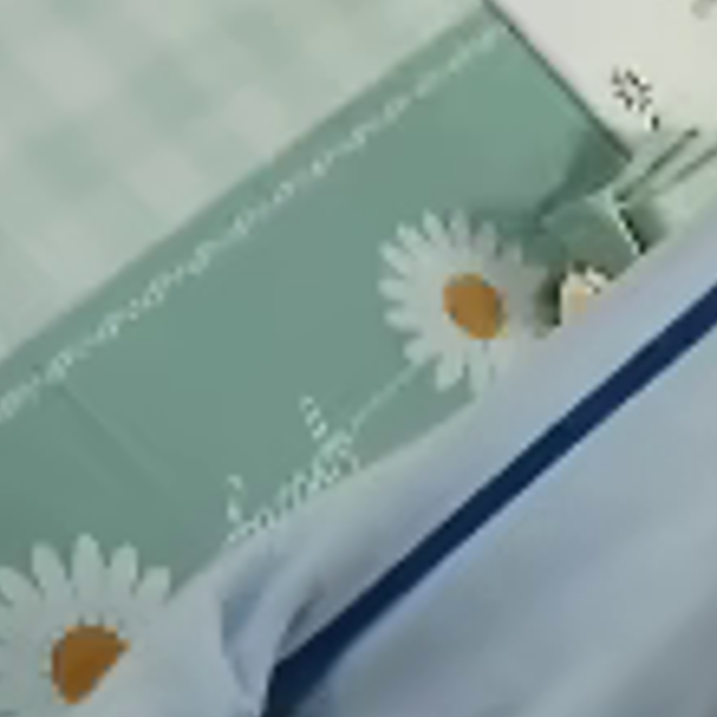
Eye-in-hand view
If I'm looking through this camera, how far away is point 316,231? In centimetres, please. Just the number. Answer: 78.1
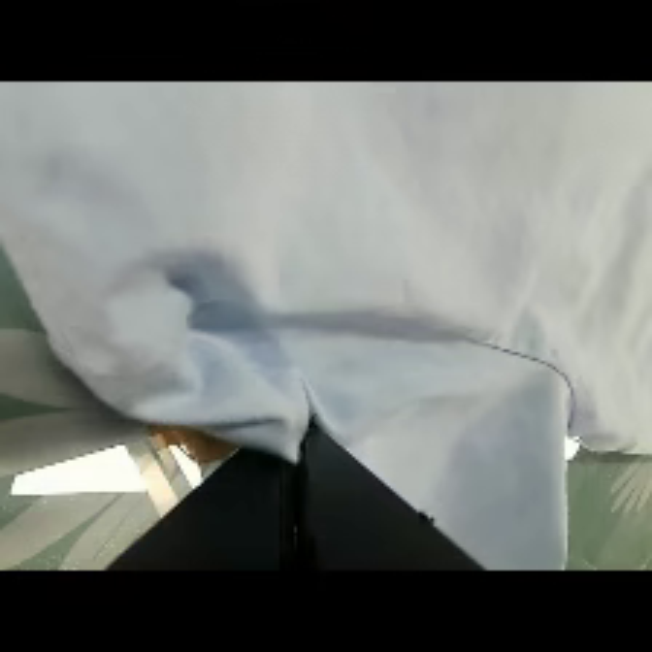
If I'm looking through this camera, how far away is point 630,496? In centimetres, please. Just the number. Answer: 39.1
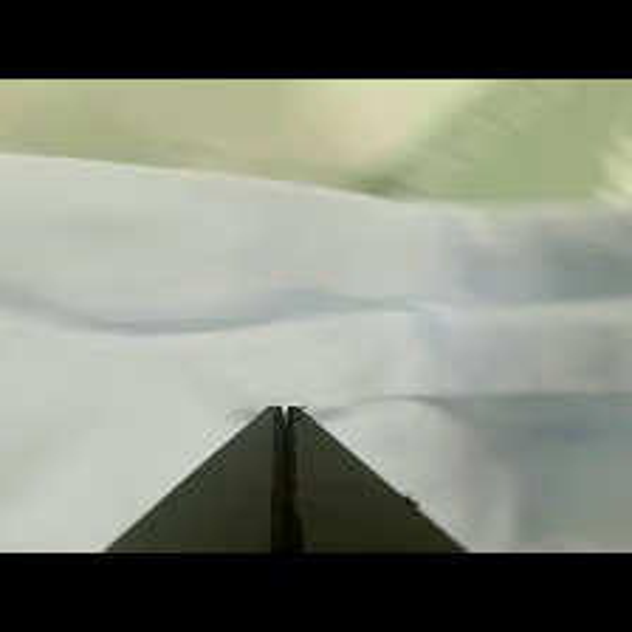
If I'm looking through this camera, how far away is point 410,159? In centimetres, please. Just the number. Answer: 30.6
